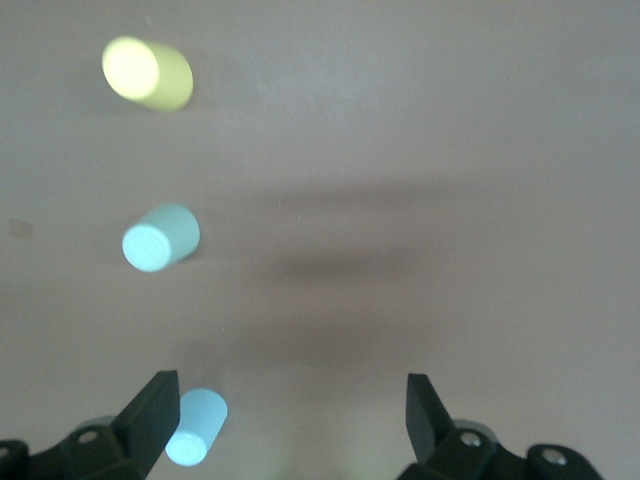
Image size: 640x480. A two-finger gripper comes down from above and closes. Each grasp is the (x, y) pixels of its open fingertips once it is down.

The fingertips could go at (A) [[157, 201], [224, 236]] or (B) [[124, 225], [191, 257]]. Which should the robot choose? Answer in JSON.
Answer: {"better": "B", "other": "misses"}

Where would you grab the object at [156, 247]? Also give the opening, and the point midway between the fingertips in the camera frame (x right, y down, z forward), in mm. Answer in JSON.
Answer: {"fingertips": [[137, 210], [180, 267]], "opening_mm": 84, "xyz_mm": [-197, -2, 466]}

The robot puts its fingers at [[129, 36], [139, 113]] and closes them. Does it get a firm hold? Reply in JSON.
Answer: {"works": true}

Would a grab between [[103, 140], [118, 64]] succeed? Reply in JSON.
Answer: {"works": false, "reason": "finger_hits_object"}

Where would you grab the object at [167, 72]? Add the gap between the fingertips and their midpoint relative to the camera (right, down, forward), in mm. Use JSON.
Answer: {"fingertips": [[141, 114], [155, 33]], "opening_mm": 84, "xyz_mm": [-189, -180, 416]}

